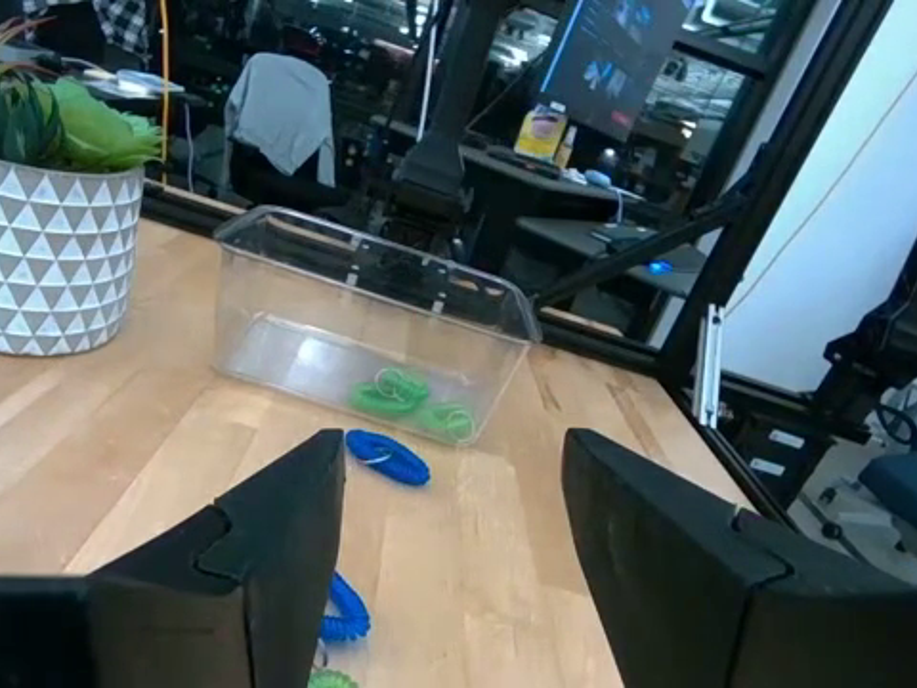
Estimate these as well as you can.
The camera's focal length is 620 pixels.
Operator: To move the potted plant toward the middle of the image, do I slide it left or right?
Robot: right
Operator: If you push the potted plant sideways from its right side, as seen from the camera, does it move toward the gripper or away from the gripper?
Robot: away from the gripper
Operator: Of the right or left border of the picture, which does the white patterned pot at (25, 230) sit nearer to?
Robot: left
